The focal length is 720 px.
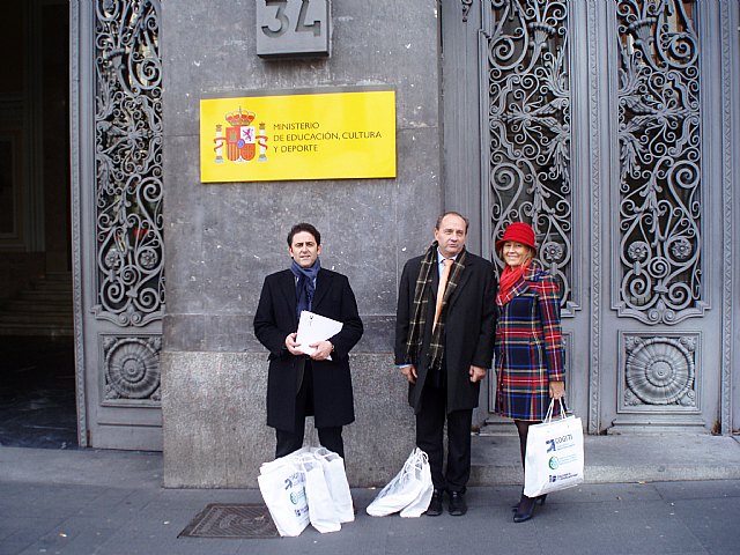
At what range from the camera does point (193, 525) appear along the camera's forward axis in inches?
183

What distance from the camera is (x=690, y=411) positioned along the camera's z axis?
5.96 meters

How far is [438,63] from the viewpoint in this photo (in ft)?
17.5

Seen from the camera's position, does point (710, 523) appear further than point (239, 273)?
No

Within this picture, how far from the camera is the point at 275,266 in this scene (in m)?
5.36

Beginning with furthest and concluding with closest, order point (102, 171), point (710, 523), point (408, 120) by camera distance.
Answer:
1. point (102, 171)
2. point (408, 120)
3. point (710, 523)

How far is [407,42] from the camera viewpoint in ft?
17.2

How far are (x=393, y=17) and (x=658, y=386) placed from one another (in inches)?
143

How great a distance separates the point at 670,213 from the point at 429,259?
8.06 ft

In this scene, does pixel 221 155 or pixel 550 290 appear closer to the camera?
pixel 550 290

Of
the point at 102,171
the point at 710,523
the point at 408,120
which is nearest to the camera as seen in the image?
the point at 710,523

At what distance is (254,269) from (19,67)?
44.3 ft

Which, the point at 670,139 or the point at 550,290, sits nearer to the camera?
the point at 550,290

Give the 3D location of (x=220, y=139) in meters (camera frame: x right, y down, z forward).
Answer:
(-1.12, -1.03, 5.39)

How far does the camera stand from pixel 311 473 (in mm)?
4438

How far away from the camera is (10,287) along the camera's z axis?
51.6 feet

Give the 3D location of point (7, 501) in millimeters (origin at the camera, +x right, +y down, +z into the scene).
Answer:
(-2560, 1580, 5109)

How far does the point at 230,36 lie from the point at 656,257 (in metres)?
3.81

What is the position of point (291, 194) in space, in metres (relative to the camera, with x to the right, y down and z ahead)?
(-0.58, -0.61, 5.36)

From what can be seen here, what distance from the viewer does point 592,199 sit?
233 inches

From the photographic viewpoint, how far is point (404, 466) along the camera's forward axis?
4.82m

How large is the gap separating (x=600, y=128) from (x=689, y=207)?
3.20 feet

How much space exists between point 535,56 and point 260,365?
11.1 ft
